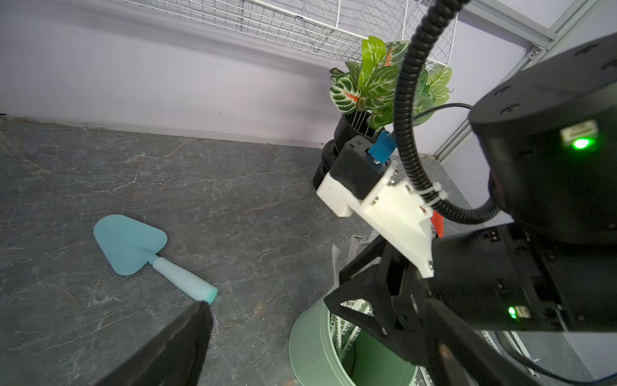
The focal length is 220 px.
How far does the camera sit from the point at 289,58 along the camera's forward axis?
1.507ft

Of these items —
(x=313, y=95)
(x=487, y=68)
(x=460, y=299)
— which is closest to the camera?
(x=460, y=299)

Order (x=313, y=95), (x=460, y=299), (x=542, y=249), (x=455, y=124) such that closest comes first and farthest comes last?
(x=542, y=249), (x=460, y=299), (x=313, y=95), (x=455, y=124)

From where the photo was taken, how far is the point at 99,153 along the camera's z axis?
406 millimetres

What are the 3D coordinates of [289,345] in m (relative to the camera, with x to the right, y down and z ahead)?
(-0.032, 0.215, 0.319)

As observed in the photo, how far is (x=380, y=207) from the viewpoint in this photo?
148mm

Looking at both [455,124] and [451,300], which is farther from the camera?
[455,124]

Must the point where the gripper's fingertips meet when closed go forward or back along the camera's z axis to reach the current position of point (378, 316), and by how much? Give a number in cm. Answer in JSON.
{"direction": "forward", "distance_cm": 5.0}

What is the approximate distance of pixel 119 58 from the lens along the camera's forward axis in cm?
39.1

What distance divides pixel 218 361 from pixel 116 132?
0.452 meters

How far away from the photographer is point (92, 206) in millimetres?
350

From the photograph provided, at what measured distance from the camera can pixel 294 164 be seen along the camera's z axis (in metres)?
0.553

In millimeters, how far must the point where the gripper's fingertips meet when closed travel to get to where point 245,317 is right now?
283

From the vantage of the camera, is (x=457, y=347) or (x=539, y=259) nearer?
(x=457, y=347)

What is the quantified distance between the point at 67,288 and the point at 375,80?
49.3 cm

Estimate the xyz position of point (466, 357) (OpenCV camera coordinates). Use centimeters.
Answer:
(4.9, 4.9, 6.8)

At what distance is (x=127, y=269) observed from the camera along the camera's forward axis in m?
0.311

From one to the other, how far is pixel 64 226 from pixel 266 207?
304 mm

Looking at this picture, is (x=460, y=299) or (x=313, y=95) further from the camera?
(x=313, y=95)

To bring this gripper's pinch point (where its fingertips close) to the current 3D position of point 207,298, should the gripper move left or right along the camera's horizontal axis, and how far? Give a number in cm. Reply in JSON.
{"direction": "left", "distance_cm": 14.3}

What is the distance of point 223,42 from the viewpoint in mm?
411

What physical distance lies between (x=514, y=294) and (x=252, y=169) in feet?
1.534

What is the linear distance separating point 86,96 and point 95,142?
3.44 inches

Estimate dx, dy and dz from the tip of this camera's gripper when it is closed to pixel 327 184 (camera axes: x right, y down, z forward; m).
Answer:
(0.012, -0.054, 0.062)

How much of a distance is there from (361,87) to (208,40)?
0.304 m

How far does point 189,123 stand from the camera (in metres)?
0.504

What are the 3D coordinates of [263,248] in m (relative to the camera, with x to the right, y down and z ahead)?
(-0.087, 0.099, 0.399)
